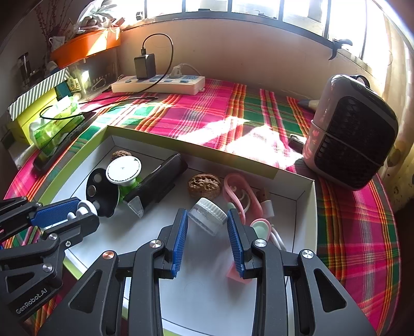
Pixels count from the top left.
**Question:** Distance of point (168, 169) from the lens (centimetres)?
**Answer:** 13.6 centimetres

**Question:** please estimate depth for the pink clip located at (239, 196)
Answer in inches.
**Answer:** 5.3 inches

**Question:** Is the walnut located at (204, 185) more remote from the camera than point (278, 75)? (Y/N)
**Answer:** N

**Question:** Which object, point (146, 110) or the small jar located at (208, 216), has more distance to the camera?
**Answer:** Point (146, 110)

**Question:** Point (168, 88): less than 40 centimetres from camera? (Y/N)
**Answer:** Y

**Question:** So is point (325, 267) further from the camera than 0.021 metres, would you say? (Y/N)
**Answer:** Y

